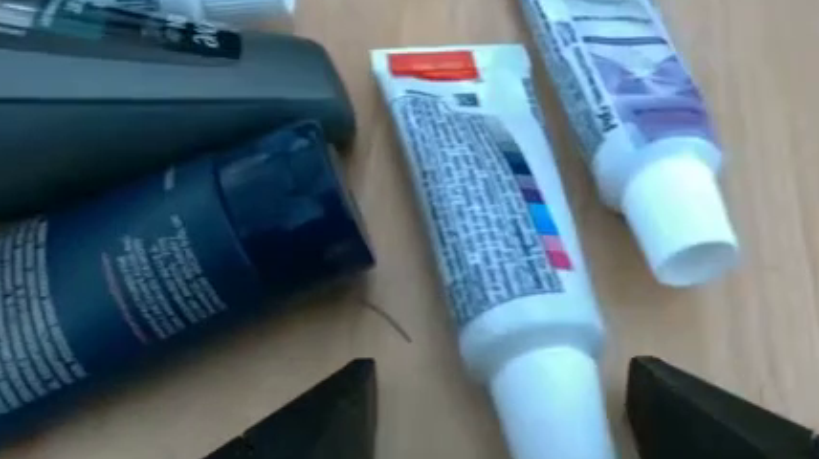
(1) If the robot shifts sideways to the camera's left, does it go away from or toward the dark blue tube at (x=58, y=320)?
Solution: Toward
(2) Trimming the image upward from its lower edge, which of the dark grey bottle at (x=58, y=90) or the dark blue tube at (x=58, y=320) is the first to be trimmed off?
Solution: The dark blue tube
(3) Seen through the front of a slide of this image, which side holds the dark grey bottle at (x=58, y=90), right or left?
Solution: Left
